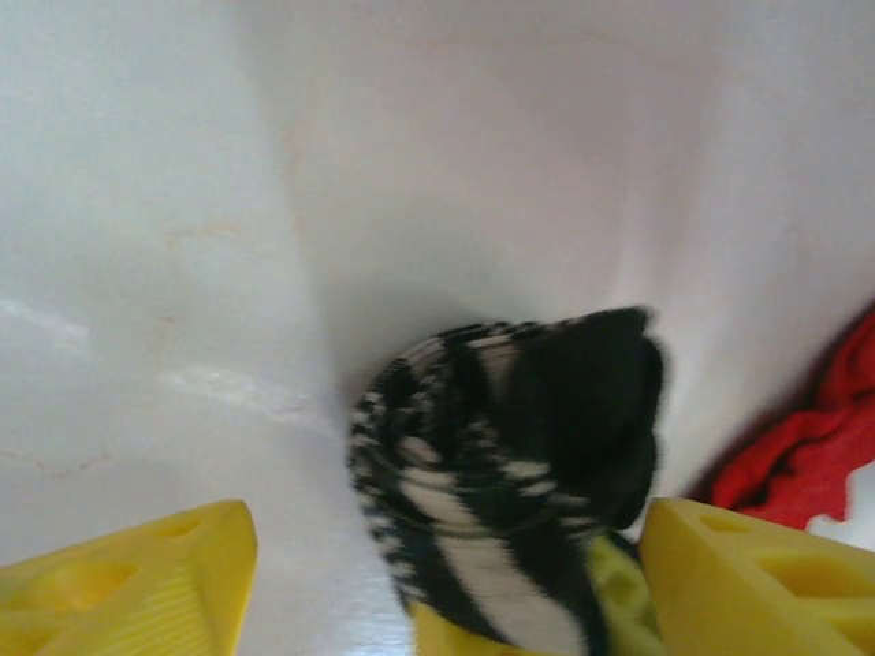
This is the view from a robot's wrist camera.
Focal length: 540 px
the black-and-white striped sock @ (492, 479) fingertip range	1.2 cm
